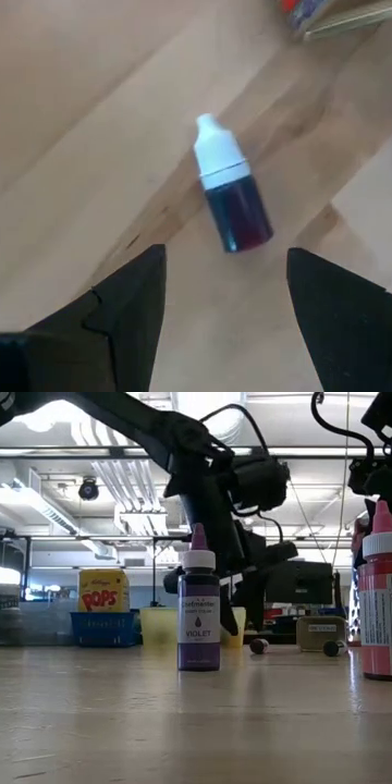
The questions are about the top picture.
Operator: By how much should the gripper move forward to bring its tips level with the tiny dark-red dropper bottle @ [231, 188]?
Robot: 0.018 m.
